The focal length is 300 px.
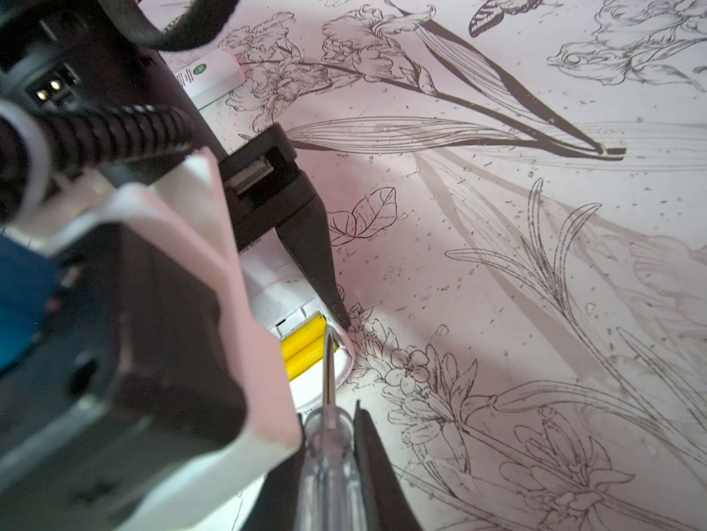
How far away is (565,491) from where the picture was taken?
13.2 centimetres

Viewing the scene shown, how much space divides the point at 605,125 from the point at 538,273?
0.104 meters

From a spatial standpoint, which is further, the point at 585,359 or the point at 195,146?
the point at 585,359

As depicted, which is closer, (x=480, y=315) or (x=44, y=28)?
(x=44, y=28)

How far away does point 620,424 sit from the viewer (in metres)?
0.138

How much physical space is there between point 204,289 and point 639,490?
176 millimetres

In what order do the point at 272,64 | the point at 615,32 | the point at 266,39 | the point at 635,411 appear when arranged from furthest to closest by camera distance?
the point at 266,39 → the point at 272,64 → the point at 615,32 → the point at 635,411

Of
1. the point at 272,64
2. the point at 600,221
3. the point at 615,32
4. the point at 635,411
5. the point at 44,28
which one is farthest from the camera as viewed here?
the point at 272,64

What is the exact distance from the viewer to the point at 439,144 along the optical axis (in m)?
0.214

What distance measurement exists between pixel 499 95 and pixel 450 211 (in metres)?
0.097

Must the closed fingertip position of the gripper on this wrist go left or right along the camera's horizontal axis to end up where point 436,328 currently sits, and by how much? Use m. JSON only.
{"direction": "right", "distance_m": 0.053}

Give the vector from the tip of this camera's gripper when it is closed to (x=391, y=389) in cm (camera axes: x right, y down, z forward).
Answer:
(2.8, 1.1, 6.3)

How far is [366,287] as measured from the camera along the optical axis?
0.596 ft

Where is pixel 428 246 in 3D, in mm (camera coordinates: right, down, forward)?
(44, -11, 185)

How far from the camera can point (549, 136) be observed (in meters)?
0.199

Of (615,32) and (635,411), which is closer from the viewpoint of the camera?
(635,411)

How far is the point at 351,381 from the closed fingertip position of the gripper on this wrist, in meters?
0.069

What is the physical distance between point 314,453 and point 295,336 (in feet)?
0.290

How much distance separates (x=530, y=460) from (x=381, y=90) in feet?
0.808

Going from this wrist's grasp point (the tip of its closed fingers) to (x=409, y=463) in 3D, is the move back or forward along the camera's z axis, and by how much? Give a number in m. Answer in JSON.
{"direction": "forward", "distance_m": 0.049}

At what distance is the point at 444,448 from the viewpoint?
144mm

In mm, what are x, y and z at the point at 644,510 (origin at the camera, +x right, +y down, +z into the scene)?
(110, 87, 126)

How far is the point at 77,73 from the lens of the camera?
8.1 centimetres

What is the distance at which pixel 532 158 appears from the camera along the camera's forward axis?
0.641 feet

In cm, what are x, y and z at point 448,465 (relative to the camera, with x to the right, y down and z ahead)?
(4.2, 8.5, 14.1)

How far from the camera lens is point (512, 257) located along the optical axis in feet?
0.569

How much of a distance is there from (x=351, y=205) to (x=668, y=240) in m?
0.167
